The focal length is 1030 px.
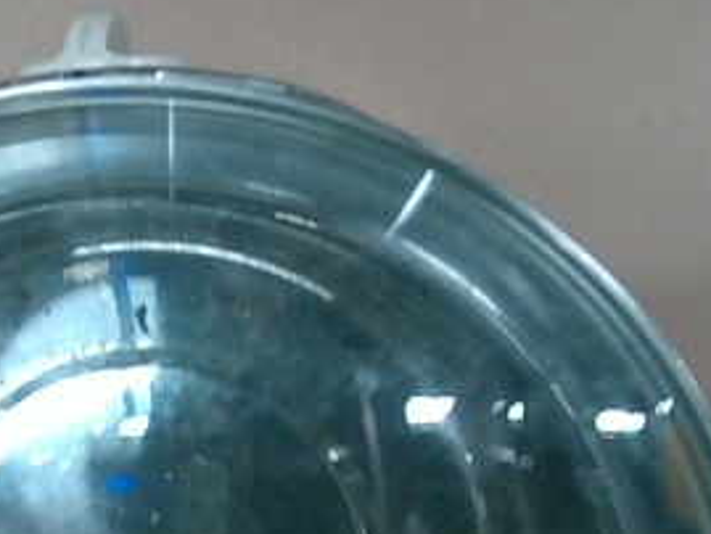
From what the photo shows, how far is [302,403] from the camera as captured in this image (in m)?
0.203

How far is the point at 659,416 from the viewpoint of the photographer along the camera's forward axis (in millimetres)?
197

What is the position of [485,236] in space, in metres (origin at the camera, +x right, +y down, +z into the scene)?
(0.023, -0.005, 0.192)

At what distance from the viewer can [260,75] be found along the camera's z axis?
32.2 centimetres

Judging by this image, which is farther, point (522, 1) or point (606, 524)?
point (522, 1)

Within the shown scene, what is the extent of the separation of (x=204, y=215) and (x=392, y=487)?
0.067m

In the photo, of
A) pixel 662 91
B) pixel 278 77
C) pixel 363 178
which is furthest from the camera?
pixel 662 91

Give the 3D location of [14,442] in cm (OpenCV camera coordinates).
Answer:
(-6.6, 3.4, 19.0)

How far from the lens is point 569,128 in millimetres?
342

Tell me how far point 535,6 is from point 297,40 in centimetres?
7.5

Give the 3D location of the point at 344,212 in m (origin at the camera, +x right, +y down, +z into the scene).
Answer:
(-0.002, -0.009, 0.190)

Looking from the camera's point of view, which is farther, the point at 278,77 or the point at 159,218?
the point at 278,77

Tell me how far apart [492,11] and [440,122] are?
0.038 metres

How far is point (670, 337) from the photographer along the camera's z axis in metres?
0.348

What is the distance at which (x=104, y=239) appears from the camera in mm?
188

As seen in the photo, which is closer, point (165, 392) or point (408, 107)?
point (165, 392)

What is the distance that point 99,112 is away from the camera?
17.6 cm

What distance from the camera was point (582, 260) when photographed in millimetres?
193

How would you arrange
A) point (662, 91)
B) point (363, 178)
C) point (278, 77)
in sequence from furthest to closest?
point (662, 91) > point (278, 77) > point (363, 178)

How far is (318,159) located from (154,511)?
0.245ft

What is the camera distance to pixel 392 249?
194 mm

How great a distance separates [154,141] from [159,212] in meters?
0.014

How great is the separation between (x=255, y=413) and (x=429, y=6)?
0.578 feet
